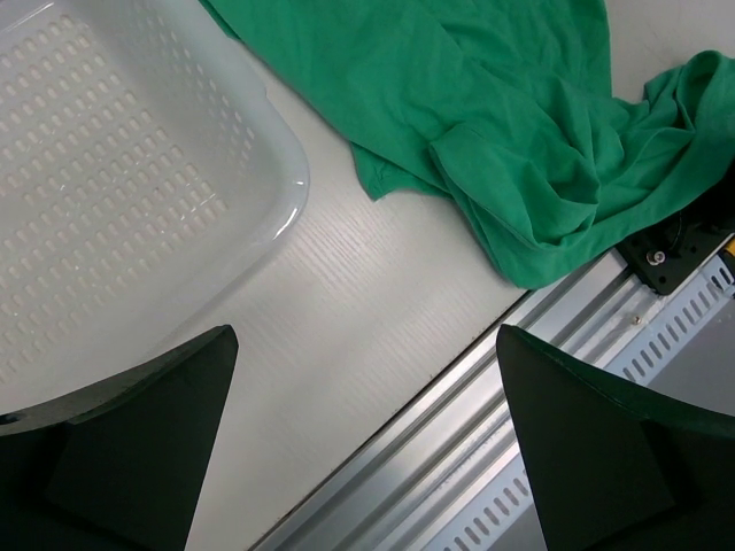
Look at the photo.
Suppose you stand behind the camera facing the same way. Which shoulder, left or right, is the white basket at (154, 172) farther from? right
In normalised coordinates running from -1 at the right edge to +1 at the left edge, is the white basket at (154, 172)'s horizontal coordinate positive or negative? positive
